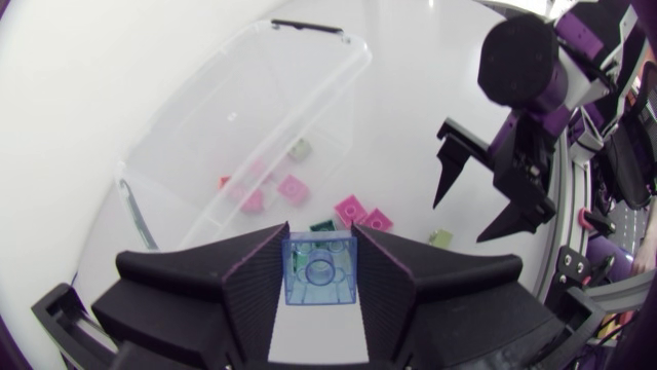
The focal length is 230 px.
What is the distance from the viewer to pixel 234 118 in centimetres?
32.5

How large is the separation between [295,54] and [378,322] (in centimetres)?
29.8

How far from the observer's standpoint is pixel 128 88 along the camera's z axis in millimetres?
414

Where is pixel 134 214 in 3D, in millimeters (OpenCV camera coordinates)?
(-187, 47, 179)

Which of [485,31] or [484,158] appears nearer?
[484,158]

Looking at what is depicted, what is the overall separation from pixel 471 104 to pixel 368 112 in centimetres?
19.6

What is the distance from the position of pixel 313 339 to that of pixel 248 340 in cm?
25.4

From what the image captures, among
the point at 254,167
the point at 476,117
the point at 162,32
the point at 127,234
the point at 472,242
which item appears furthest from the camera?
the point at 162,32

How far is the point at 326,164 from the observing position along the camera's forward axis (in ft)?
1.133

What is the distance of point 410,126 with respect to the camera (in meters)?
0.346

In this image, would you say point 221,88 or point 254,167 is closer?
point 254,167

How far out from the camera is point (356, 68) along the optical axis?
0.631ft

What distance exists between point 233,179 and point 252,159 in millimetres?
19

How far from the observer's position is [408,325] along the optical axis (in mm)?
41

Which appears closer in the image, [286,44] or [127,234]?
[286,44]

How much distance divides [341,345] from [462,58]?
57.0cm

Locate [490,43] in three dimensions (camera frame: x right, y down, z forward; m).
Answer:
(0.115, -0.083, 0.108)

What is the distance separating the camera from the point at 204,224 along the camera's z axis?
0.145 meters

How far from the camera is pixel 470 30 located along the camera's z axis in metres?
0.445

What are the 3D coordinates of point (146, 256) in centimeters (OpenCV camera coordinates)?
(-4.2, 2.2, 4.3)

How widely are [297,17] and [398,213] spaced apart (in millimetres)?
626

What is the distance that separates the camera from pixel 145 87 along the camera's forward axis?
17.96 inches

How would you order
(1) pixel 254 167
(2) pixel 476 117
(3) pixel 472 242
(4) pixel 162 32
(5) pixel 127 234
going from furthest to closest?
(4) pixel 162 32
(5) pixel 127 234
(2) pixel 476 117
(3) pixel 472 242
(1) pixel 254 167
